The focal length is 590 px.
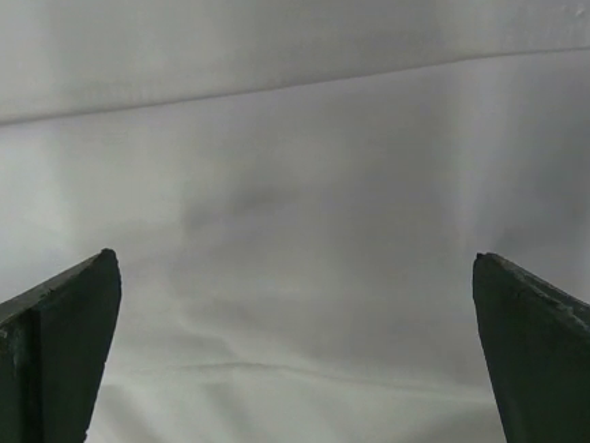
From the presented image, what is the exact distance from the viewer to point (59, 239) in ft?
0.67

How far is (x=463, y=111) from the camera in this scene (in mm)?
152

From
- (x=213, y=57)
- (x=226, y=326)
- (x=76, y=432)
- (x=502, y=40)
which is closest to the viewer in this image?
(x=76, y=432)

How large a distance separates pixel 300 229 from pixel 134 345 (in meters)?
0.07

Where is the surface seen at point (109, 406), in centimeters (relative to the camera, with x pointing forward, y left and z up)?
(21.6, 6.6, -6.6)

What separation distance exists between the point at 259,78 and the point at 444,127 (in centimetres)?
5.4

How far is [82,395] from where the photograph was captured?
0.13m

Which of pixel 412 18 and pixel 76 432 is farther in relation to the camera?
pixel 412 18

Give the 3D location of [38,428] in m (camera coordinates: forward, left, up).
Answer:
(0.107, 0.045, -0.036)

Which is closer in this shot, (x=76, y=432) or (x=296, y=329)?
(x=76, y=432)

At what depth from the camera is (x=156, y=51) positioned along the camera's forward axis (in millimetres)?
174

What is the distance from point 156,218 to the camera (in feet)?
0.62

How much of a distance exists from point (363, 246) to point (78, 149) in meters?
0.10

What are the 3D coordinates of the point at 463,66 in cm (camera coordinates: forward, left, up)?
(14.9, -4.4, 4.0)

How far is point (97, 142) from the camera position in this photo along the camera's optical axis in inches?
7.39

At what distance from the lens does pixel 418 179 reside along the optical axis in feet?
0.53

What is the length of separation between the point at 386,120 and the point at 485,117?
26mm

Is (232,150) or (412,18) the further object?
(232,150)

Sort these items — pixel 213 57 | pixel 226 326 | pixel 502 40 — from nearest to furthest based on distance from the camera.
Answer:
pixel 502 40, pixel 213 57, pixel 226 326

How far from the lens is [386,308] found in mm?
174

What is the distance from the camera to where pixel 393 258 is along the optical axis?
0.17m

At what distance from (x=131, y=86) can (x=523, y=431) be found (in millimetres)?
141

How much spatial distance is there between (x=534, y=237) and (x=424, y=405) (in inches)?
2.40
